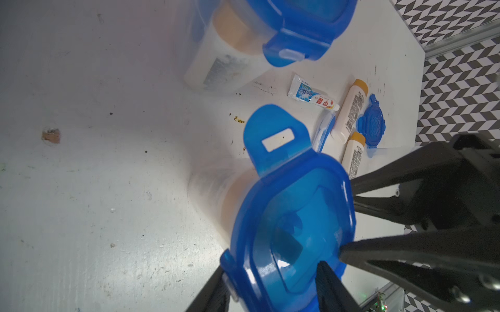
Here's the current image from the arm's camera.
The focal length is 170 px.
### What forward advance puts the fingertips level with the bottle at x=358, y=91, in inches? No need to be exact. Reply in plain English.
Only counting the approach direction, the bottle at x=358, y=91 is forward of the fingertip plane by 11 in.

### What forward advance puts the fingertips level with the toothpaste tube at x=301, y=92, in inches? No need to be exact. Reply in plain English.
Only counting the approach direction, the toothpaste tube at x=301, y=92 is forward of the fingertip plane by 9 in.

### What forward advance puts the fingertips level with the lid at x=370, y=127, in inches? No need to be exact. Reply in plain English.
Only counting the approach direction, the lid at x=370, y=127 is forward of the fingertip plane by 13 in.

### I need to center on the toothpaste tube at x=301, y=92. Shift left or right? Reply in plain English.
In this image, the toothpaste tube at x=301, y=92 sits on the gripper's right.

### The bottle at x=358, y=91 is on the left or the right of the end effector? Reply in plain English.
The lateral correction needed for the bottle at x=358, y=91 is to the right.

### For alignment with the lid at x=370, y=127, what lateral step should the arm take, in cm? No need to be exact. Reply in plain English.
Seen from the wrist camera, the lid at x=370, y=127 is offset from the fingertips by 23 cm to the right.

